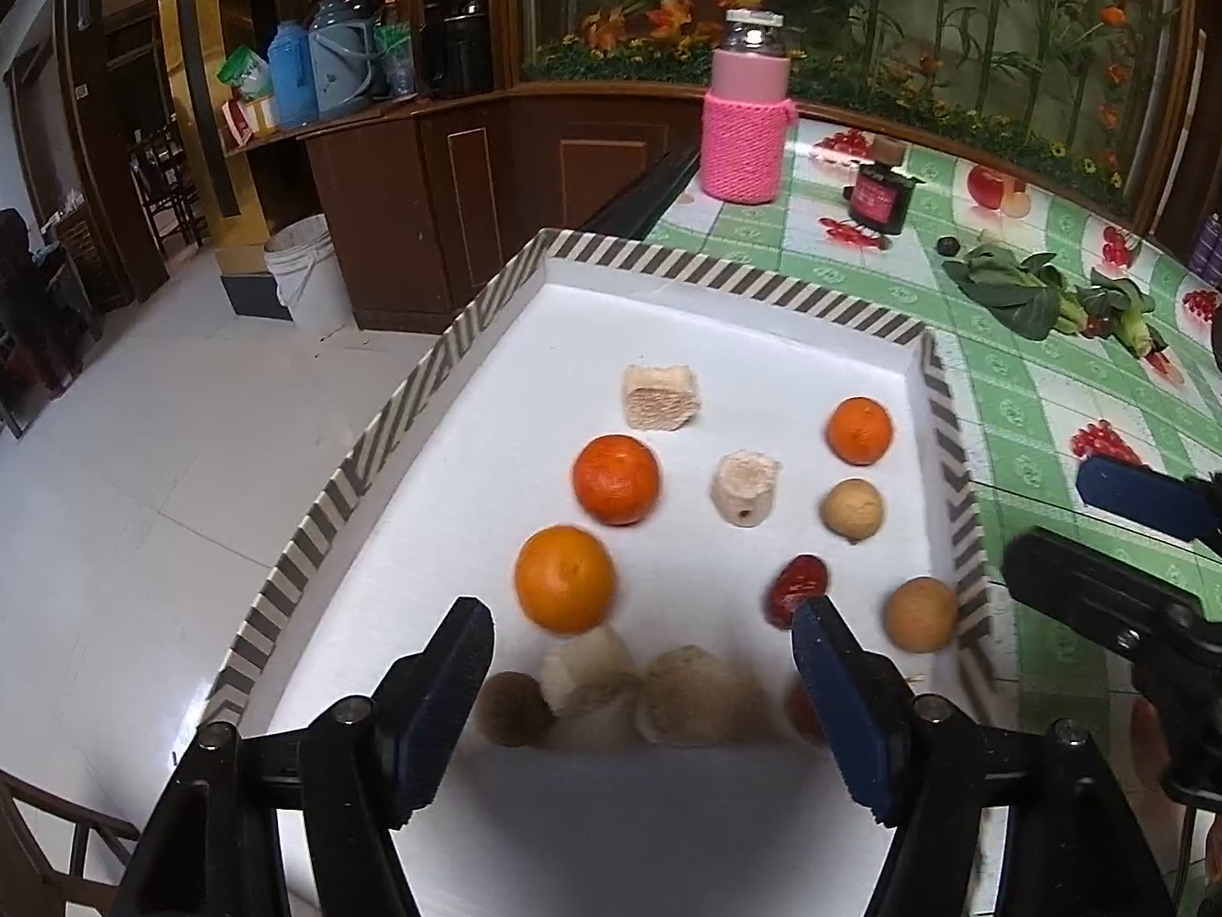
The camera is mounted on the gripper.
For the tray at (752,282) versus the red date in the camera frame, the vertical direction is up.
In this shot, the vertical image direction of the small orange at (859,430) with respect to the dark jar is down.
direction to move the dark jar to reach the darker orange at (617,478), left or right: left
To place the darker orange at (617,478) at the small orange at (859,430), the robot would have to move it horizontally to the right in the image.
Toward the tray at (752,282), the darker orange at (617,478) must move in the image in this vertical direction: up.
